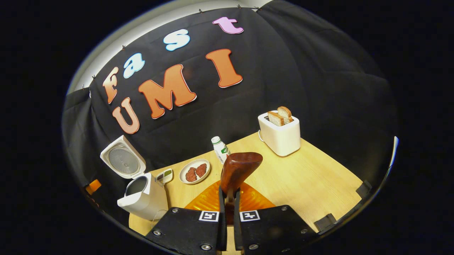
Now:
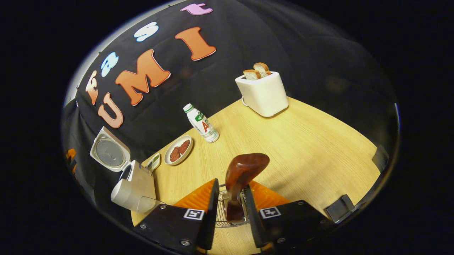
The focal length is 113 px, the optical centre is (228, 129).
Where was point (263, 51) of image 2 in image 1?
[285, 85]
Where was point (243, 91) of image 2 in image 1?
[264, 130]
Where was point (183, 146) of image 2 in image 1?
[199, 168]
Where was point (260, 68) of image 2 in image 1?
[284, 112]
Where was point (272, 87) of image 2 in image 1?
[291, 133]
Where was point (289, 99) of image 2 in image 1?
[301, 142]
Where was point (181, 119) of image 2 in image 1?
[200, 142]
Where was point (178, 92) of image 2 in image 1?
[200, 116]
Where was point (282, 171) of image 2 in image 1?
[288, 200]
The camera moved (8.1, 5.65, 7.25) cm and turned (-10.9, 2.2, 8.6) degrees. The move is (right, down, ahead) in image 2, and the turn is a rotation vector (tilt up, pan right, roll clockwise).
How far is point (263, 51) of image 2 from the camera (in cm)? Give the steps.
Same point in image 1: (285, 85)
Lens distortion: too large to triangulate
Depth by eye ~ 55.9 cm
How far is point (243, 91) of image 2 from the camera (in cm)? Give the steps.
Same point in image 1: (264, 130)
Lens distortion: too large to triangulate
Depth by eye ~ 43.7 cm
